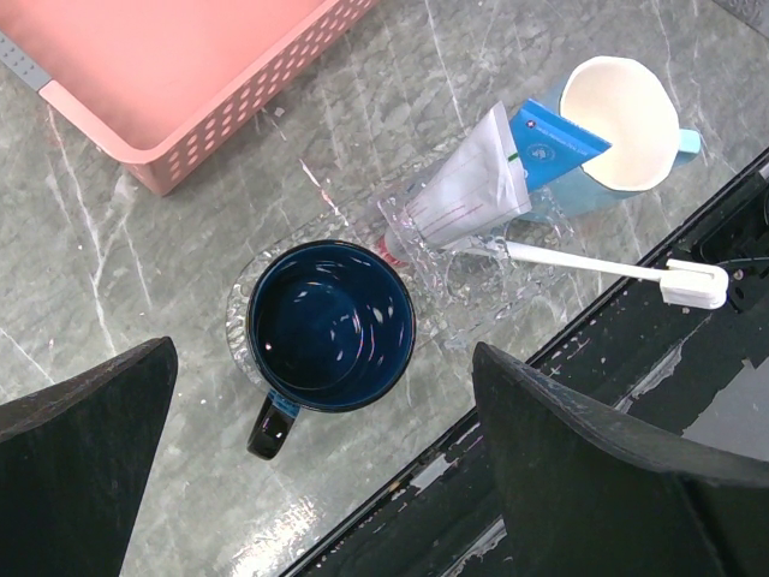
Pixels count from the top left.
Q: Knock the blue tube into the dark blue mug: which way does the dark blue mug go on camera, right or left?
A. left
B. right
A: A
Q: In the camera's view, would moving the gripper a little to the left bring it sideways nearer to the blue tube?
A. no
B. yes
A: A
